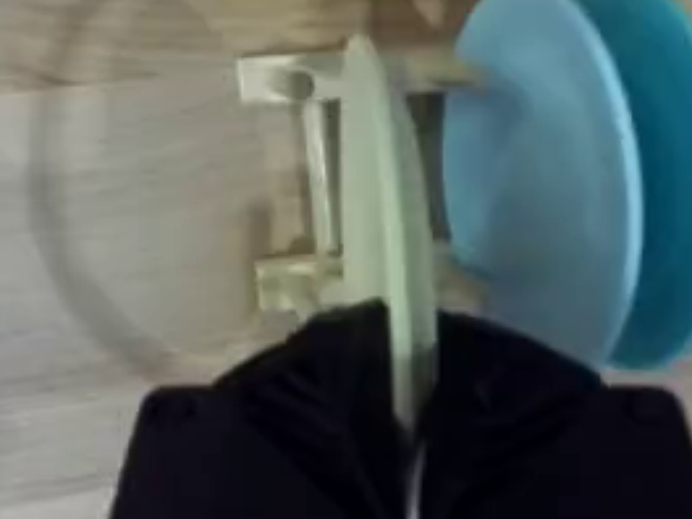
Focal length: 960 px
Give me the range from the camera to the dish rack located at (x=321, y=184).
Roughly 32.2 cm from the viewpoint.

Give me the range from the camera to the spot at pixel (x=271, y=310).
Roughly 33.4 cm from the viewpoint.

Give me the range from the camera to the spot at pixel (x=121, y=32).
Roughly 31.2 cm from the viewpoint.

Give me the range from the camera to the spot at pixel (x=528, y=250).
Roughly 27.6 cm from the viewpoint.

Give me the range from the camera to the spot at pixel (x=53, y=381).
Roughly 32.9 cm from the viewpoint.

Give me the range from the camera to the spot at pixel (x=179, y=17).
Roughly 31.4 cm from the viewpoint.

